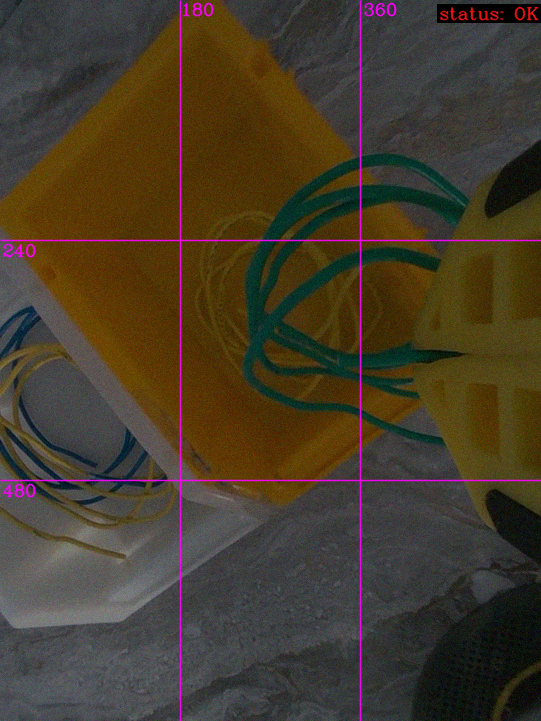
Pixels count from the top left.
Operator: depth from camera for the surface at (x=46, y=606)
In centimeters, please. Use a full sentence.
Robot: Along the camera's viewing axis, the surface at (x=46, y=606) is 21.3 cm out.
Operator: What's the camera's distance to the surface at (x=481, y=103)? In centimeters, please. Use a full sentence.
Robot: The estimated depth of the surface at (x=481, y=103) from the camera is 21.1 cm.
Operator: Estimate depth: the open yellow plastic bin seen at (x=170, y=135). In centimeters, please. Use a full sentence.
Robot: The camera's distance to the open yellow plastic bin seen at (x=170, y=135) comes out to 18.9 cm.
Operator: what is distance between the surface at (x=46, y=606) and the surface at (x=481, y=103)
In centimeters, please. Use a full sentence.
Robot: The estimated distance from the surface at (x=481, y=103) to the surface at (x=46, y=606) is 32.4 cm.
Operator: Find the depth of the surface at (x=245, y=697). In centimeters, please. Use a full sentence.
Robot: The image puts the surface at (x=245, y=697) at a depth of 27.6 cm.
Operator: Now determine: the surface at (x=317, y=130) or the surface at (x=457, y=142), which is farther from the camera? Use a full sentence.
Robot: Of the surface at (x=317, y=130) and the surface at (x=457, y=142), the more remote from the camera is the surface at (x=457, y=142).
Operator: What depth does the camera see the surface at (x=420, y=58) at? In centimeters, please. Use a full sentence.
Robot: From the viewpoint of this photo, the surface at (x=420, y=58) is 21.3 cm away.
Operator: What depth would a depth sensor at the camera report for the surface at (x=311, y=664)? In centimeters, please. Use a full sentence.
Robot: The range from the camera to the surface at (x=311, y=664) is 26.5 cm.
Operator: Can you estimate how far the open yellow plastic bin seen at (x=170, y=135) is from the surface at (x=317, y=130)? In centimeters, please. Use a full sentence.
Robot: The 3D distance between the surface at (x=317, y=130) and the open yellow plastic bin seen at (x=170, y=135) comes to 7.2 cm.
